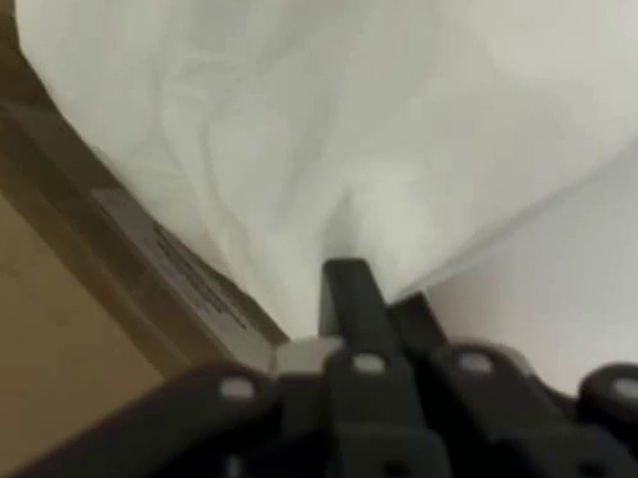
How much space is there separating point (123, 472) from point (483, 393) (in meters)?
0.048

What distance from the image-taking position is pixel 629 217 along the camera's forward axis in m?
0.242

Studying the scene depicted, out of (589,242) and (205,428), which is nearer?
(205,428)

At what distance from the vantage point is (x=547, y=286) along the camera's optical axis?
0.273m

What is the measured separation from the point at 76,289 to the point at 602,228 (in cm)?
13.4

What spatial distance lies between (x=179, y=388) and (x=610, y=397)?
5.4 centimetres

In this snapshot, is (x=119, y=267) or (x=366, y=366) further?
(x=119, y=267)

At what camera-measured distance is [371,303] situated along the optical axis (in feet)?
0.495

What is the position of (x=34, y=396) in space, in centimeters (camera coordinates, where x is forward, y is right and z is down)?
(17.0, -5.2, 2.9)

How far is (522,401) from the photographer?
0.406ft

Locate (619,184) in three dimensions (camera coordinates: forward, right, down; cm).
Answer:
(23.7, 7.1, -1.3)

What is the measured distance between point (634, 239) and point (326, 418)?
149mm

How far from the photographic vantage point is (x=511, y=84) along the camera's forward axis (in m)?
0.175

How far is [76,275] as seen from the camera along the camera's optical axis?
19.6 centimetres

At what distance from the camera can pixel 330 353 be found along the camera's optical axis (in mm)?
134

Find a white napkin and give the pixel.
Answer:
(339, 34)

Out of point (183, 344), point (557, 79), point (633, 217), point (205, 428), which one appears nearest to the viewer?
point (205, 428)

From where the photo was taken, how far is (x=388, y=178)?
17.5 centimetres
